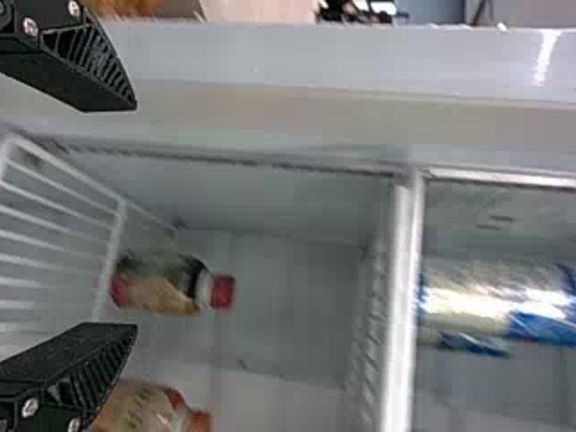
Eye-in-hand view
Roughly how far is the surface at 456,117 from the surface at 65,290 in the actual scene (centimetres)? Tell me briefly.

Around 35.2 cm.

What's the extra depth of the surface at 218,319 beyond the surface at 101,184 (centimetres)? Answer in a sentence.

It's 18.2 cm farther away.

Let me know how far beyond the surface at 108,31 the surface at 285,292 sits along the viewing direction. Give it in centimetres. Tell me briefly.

By about 34.3 cm.

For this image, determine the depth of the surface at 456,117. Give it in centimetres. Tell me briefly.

Approximately 19.6 cm.

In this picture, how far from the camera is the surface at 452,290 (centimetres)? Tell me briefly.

23.8 cm from the camera.

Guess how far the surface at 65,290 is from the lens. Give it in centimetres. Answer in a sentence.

That's 35.7 cm.

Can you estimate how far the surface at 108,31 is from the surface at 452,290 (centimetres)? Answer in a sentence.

My estimate is 25.3 cm.

